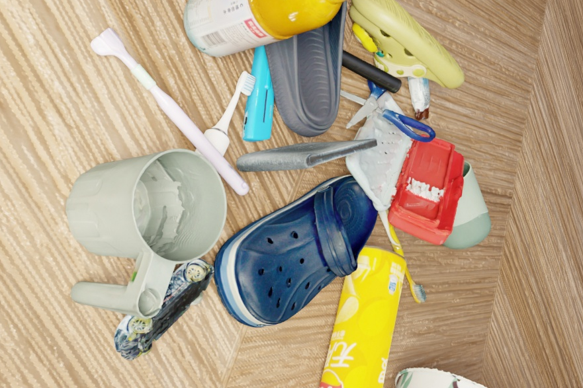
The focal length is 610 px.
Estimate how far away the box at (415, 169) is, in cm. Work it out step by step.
Opposite edges: (389, 93), (389, 240)
Actual span: about 18.2 cm
Span in pixels = 240 - 93 = 147 px
Depth = focal length * actual span / span in pixels = 610 * 18.2 / 147 = 75.5 cm
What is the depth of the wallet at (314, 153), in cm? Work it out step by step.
Opposite edges: (238, 158), (376, 146)
Actual span: about 14.3 cm
Span in pixels = sqrt((376 - 238)^2 + (158 - 146)^2) = 139 px
Depth = focal length * actual span / span in pixels = 610 * 14.3 / 139 = 62.8 cm
